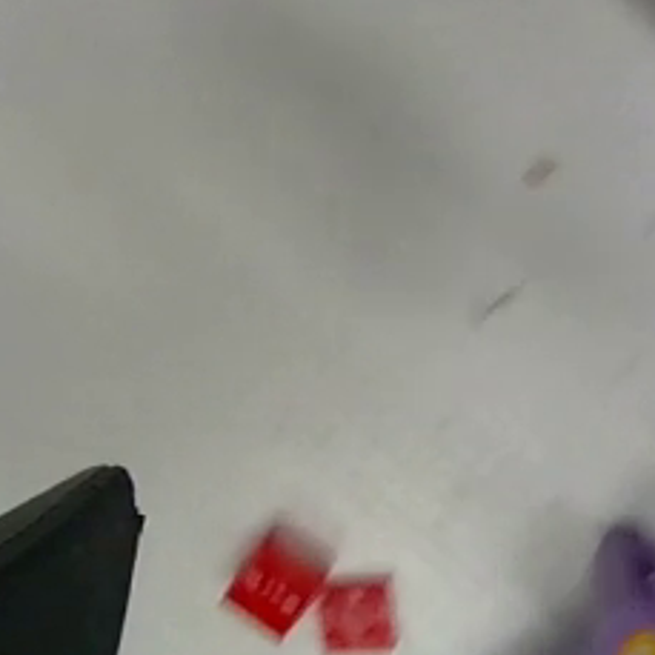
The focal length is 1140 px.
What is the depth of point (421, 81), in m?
0.216
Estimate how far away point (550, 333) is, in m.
0.226
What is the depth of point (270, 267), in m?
0.227
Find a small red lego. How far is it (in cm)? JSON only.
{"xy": [358, 604], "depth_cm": 24.3}
